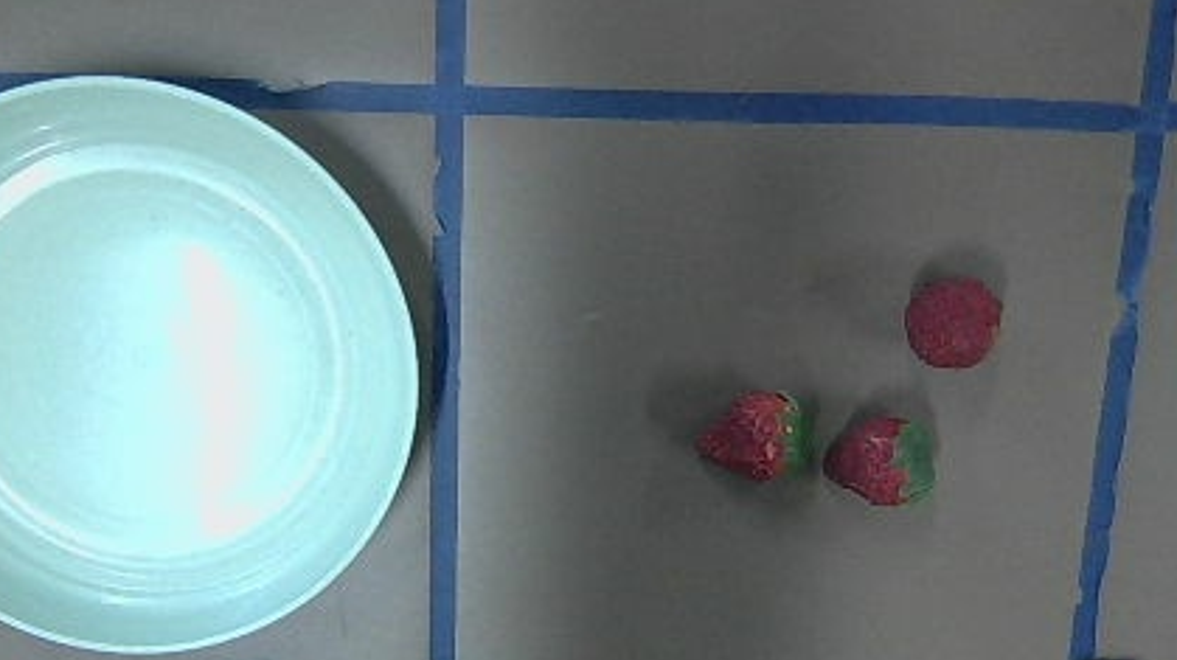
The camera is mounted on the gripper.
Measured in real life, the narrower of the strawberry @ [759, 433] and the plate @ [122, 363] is the strawberry.
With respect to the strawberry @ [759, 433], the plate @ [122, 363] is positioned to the left in the frame.
